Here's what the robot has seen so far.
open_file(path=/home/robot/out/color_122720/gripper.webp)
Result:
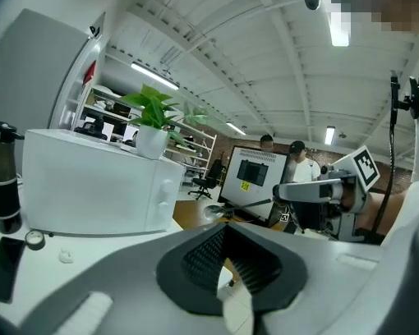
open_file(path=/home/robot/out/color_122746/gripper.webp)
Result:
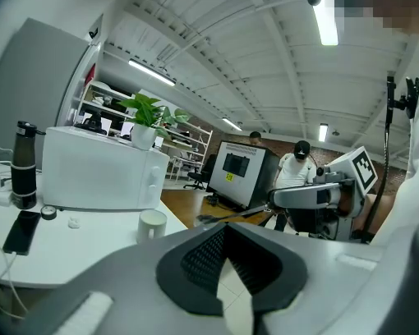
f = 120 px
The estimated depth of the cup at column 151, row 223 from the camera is 0.31 metres.
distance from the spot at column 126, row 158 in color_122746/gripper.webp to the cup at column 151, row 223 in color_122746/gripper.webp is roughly 0.24 metres
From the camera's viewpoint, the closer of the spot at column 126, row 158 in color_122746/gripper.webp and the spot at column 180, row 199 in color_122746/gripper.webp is the spot at column 126, row 158 in color_122746/gripper.webp.
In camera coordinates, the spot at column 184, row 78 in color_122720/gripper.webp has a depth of 2.85 metres.
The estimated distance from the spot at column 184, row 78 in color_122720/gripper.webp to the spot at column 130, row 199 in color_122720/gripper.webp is 3.53 metres.
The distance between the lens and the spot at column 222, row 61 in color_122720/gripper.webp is 1.93 metres.
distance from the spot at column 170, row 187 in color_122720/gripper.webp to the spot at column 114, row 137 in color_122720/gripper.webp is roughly 2.90 metres
